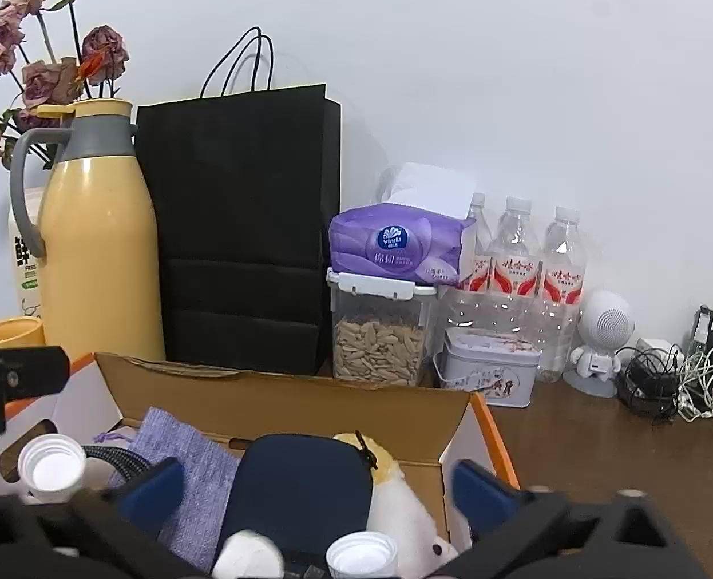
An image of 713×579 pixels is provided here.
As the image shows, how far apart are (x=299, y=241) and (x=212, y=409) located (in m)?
0.205

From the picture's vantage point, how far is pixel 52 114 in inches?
12.34

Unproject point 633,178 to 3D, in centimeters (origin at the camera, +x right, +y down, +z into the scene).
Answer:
(38.7, -17.2, 49.2)

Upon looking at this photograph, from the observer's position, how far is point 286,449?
0.681 feet

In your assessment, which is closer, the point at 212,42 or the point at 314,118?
the point at 314,118

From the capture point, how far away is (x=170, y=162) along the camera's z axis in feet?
1.538

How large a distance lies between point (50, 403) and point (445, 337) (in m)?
0.402

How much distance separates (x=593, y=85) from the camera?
0.475m

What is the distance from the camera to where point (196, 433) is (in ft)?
0.853

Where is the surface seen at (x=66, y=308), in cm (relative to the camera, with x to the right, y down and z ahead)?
(-28.2, 0.8, 34.8)

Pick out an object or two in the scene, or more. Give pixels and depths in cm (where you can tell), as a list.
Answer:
- dark case (305, 479): 19.3 cm
- wide-capped bottle (51, 468): 16.9 cm
- small-capped bottle (362, 557): 14.9 cm
- coiled cable (116, 457)

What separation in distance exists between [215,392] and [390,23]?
506mm

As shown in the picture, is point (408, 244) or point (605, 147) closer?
point (408, 244)

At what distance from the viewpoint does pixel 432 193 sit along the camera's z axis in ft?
1.528

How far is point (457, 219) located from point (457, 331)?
5.24 inches

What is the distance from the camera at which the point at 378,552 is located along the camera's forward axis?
5.96 inches

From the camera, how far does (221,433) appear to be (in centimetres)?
33.0

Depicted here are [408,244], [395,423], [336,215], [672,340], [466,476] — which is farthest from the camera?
[672,340]
